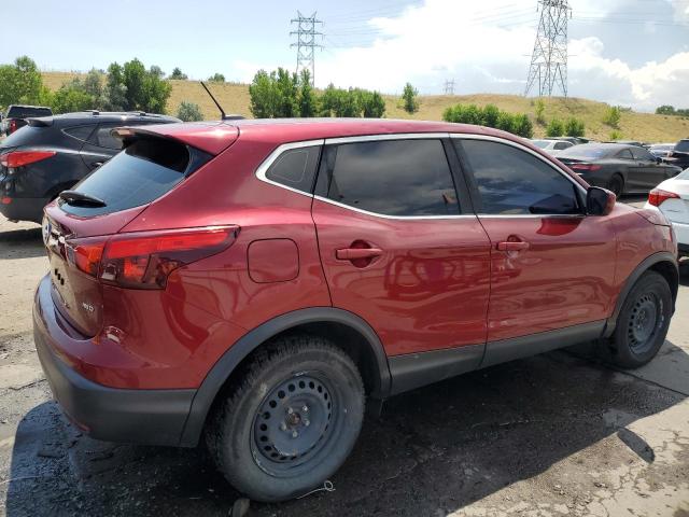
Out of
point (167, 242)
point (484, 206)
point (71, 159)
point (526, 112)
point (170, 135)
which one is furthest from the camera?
point (526, 112)

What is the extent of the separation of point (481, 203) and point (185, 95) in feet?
269

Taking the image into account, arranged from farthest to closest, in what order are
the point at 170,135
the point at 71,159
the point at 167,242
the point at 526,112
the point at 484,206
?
the point at 526,112 > the point at 71,159 > the point at 484,206 > the point at 170,135 > the point at 167,242

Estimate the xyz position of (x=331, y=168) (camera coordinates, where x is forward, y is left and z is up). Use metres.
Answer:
(2.70, 0.06, 0.43)

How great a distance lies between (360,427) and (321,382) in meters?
0.33

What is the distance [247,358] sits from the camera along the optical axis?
245 cm

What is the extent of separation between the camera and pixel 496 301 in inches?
124

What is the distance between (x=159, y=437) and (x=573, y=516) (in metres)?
1.87

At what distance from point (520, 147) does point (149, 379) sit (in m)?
2.52

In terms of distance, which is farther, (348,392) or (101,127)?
(101,127)

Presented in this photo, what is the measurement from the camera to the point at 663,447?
321cm

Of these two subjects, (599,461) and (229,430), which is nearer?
(229,430)

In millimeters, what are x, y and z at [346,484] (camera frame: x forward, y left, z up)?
(2775, -8, -1103)

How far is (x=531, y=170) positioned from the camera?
352 cm

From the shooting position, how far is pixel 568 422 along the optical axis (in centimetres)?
345

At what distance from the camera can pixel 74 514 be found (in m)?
2.48

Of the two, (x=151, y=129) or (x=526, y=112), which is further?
(x=526, y=112)

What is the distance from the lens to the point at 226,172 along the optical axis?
2428mm

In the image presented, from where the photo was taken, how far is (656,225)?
4.13m

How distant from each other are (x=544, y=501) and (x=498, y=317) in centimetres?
97

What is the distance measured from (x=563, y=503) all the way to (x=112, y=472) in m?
2.19

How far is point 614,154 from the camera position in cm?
1460

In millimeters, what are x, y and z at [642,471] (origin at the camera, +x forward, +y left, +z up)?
(2965, -1555, -1111)
